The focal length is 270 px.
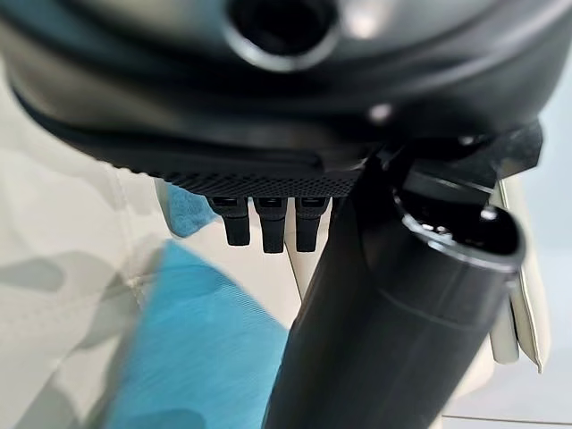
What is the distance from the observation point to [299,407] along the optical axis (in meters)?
0.081

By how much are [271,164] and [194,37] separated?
3.0 centimetres

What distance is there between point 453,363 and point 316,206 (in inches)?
3.18

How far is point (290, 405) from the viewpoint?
84 mm

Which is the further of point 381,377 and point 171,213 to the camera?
point 171,213

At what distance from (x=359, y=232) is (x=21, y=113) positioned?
220mm

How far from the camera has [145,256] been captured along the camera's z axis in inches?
8.34

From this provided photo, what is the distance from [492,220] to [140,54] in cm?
7.8

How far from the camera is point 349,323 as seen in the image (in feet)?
0.216

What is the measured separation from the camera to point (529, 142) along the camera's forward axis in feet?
0.204

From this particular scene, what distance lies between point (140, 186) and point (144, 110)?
0.197 metres

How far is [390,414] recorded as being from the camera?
0.226 ft

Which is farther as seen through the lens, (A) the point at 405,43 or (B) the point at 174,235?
(B) the point at 174,235

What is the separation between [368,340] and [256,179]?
52mm

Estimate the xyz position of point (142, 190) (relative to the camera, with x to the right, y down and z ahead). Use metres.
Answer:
(-0.128, -0.028, 0.222)

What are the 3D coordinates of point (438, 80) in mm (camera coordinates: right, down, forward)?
(23, -24, 45)

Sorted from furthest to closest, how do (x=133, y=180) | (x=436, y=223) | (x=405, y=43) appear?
(x=133, y=180), (x=436, y=223), (x=405, y=43)

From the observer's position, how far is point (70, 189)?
0.180 metres

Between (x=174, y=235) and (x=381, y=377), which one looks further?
(x=174, y=235)

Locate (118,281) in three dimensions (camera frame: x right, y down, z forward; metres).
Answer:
(-0.128, 0.040, 0.193)

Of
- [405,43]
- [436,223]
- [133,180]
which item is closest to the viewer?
[405,43]

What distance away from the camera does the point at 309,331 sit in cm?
7.8

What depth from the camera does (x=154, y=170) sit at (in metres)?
0.072
